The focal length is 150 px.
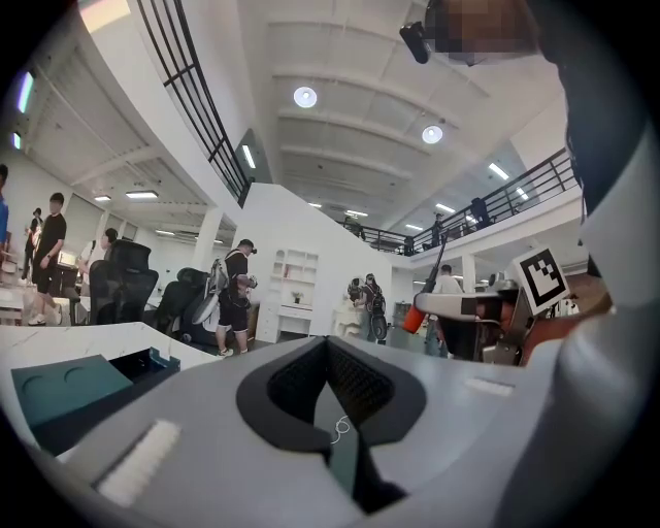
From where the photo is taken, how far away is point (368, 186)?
6.56 meters

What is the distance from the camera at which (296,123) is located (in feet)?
13.61

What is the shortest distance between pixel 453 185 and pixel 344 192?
185.39 inches

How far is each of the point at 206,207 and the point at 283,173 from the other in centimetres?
436.2

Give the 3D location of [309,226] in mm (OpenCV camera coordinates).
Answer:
(-389, -812, 3682)

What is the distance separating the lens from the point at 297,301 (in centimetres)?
325.7

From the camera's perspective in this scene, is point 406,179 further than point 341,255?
Yes

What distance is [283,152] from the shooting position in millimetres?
5231

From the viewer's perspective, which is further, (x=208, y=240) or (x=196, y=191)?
(x=208, y=240)

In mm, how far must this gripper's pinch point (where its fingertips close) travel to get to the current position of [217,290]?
2190

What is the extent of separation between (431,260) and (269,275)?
5331 mm

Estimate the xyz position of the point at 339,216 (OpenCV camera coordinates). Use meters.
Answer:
(0.800, -2.554, 8.801)

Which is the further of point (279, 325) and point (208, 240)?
point (279, 325)

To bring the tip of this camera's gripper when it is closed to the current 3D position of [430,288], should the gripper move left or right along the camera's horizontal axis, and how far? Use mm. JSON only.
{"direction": "right", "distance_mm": 140}

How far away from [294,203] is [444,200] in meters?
6.25

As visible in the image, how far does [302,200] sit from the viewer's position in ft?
12.55

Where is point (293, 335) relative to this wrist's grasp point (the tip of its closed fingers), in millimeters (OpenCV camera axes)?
(-739, 1652, 3132)

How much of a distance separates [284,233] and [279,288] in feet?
4.15

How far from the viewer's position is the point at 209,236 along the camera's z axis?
2.50 metres

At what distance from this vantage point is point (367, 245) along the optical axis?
385.1cm

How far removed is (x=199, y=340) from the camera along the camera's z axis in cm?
174.7

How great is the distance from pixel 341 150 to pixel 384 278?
15.848ft

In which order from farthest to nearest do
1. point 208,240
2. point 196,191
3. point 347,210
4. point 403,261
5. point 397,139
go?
point 347,210
point 403,261
point 397,139
point 208,240
point 196,191

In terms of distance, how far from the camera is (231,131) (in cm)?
256.0

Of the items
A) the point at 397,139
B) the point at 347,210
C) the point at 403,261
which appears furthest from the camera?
the point at 347,210

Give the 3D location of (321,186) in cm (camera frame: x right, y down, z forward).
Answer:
(-22.5, -350.4, 694.9)

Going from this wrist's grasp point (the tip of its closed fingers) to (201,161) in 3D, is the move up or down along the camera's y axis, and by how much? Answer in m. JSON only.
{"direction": "up", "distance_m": 1.586}
